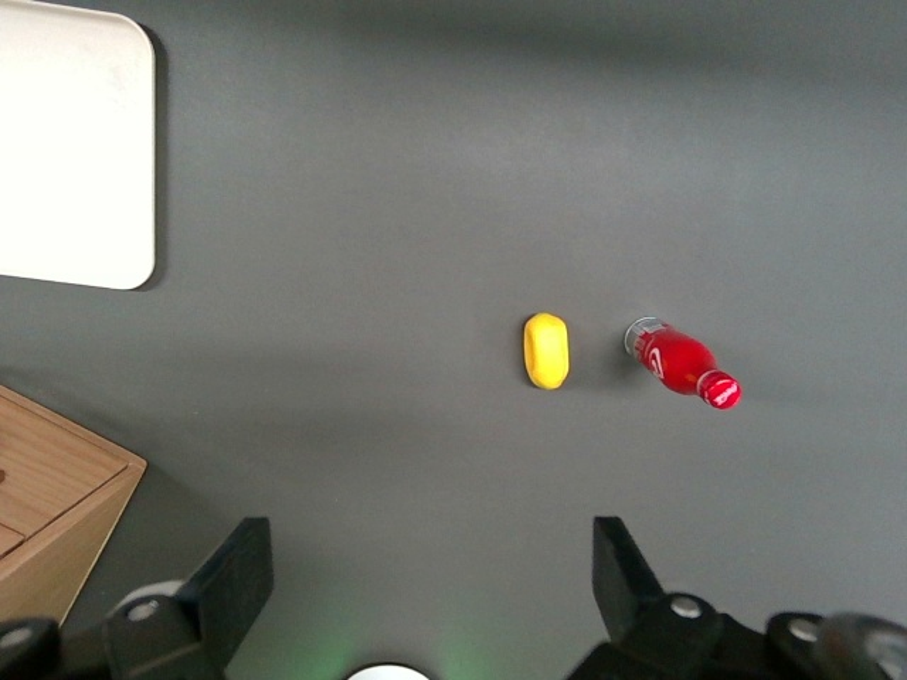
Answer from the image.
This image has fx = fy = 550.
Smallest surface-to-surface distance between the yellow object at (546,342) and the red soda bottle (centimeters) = 7
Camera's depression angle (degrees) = 77
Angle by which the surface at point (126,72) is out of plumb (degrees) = 90
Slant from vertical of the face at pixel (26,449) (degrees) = 1
